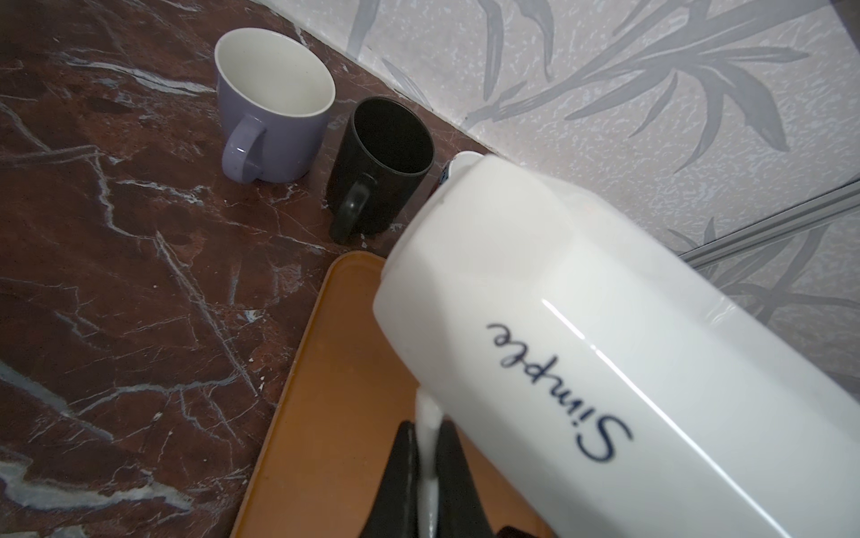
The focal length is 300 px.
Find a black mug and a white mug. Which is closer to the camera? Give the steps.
Black mug: pixel (371, 180), depth: about 25.4 cm
White mug: pixel (655, 421), depth: about 6.0 cm
Comparison: 6.0 < 25.4
Closer to the camera: white mug
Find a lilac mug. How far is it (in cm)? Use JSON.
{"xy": [276, 83], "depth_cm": 28.2}
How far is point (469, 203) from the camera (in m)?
0.074
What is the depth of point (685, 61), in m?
0.414
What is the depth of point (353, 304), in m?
0.284
